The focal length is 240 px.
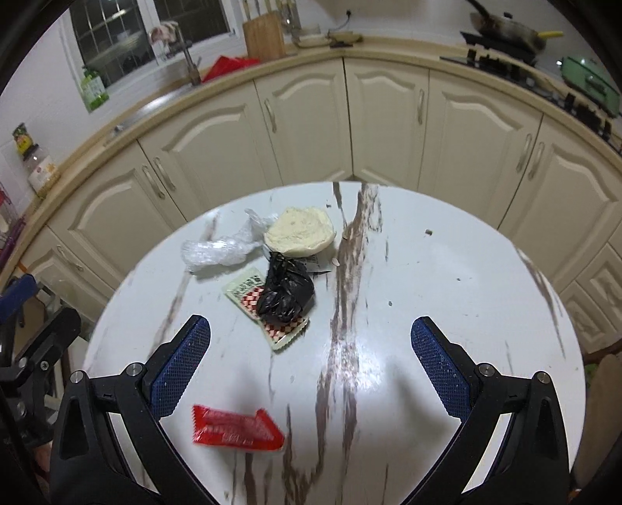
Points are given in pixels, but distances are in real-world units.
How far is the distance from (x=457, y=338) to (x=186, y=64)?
1407mm

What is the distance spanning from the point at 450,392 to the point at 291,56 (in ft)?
3.341

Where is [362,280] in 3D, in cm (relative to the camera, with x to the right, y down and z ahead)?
(4.6, 2.5, 20.1)

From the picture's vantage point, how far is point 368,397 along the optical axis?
14.3 centimetres

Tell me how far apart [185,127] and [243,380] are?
739mm

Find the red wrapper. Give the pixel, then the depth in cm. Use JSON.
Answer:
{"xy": [237, 428], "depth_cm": 13.2}

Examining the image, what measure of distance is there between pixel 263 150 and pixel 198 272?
0.728 m

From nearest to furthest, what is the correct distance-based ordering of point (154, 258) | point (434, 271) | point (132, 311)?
point (434, 271)
point (132, 311)
point (154, 258)

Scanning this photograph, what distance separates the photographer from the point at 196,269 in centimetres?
22.7

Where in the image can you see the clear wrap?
(218,248)

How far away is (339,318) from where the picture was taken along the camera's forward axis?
18.4 cm

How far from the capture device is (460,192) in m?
0.787

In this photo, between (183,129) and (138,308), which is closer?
(138,308)

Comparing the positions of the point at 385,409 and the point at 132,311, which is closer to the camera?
the point at 385,409

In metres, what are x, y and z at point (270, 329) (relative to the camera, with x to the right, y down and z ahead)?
(-0.031, 0.062, 0.181)

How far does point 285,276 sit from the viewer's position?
18.2 centimetres

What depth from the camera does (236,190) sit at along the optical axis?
2.853ft

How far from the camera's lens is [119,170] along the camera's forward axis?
530 mm

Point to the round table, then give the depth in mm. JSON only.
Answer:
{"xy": [447, 272], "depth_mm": 189}

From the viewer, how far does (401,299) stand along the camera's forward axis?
0.184 meters

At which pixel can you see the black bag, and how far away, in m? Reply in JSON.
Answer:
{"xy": [286, 291], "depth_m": 0.176}
